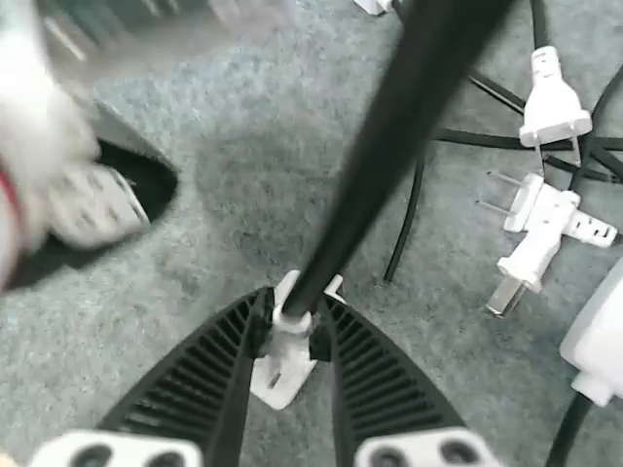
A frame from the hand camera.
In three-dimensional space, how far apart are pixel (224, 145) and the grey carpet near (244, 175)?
about 2.1cm

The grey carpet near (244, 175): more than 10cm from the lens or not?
yep

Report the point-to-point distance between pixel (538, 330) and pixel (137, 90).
about 23.9cm

